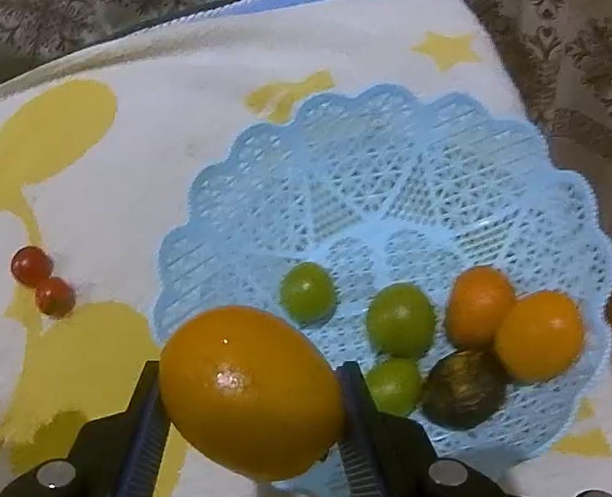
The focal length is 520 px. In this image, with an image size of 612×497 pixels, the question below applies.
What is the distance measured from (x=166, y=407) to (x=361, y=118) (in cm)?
22.0

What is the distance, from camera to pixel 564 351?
192 mm

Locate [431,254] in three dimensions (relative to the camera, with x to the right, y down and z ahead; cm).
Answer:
(6.9, 0.3, 27.8)

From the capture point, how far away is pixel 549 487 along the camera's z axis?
0.669 ft

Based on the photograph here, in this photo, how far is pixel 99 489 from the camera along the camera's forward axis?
72mm

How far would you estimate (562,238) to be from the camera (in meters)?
0.233

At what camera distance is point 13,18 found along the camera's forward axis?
48.3cm

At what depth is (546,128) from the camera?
53.7 centimetres

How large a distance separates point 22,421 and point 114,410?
74mm

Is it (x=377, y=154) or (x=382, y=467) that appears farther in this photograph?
(x=377, y=154)

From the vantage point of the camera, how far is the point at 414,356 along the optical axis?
0.787 feet

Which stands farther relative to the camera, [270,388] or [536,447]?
[536,447]

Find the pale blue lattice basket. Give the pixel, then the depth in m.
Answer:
[388, 169], 0.294 m

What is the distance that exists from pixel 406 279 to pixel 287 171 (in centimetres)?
8.9

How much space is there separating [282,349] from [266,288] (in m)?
0.173

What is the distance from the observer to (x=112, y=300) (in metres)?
0.316

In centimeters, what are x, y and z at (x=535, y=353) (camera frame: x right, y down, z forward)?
(9.6, 4.3, 19.7)

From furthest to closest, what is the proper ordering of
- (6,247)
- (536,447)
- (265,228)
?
(6,247) > (265,228) > (536,447)
